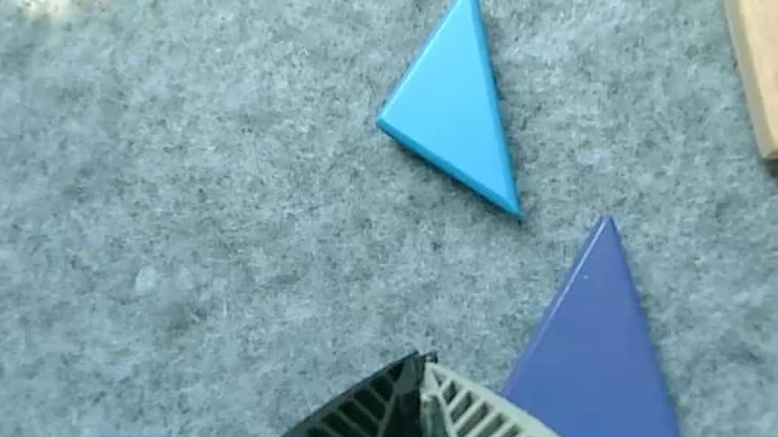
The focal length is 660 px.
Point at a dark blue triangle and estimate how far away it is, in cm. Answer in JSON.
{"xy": [592, 358], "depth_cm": 12.0}
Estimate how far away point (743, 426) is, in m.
0.12
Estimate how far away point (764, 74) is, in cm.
11.9
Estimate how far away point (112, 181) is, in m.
0.15
